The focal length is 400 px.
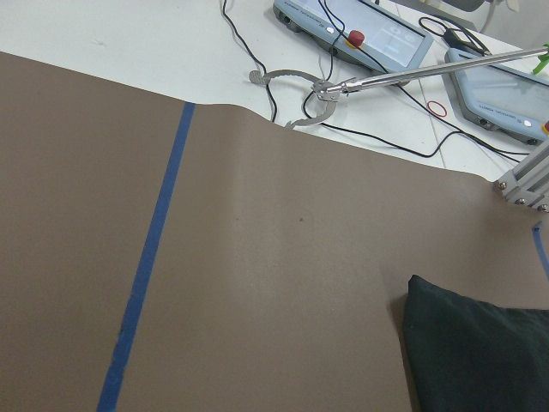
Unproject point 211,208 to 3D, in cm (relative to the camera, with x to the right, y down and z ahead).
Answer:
(-5.4, 0.0, 33.8)

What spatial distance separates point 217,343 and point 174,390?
40 millimetres

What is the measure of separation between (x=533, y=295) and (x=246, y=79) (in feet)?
1.58

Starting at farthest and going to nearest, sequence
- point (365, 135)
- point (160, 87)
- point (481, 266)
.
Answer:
point (365, 135)
point (160, 87)
point (481, 266)

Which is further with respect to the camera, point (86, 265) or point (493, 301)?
point (493, 301)

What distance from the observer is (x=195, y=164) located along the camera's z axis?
36.0cm

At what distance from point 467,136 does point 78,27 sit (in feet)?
2.21

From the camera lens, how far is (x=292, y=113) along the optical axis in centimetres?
61.7

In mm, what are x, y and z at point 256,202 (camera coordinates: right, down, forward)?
(-16, -5, 357)

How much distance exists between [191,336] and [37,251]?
0.12m

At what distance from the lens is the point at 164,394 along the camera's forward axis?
0.810ft

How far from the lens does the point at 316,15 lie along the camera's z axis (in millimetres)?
751

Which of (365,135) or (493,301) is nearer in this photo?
(493,301)

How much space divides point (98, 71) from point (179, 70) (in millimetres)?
113

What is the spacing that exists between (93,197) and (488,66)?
881 mm

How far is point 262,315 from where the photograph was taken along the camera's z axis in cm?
29.6

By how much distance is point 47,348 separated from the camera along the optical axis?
243 mm

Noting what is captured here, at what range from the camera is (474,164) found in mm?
686

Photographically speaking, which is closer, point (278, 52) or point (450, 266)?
point (450, 266)

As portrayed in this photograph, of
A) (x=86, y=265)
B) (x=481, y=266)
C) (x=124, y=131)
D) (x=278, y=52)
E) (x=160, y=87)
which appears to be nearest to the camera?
(x=86, y=265)

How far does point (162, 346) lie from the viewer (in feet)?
0.86

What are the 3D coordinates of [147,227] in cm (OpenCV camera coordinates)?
(-9.9, 1.5, 31.0)

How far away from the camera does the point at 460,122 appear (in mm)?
751
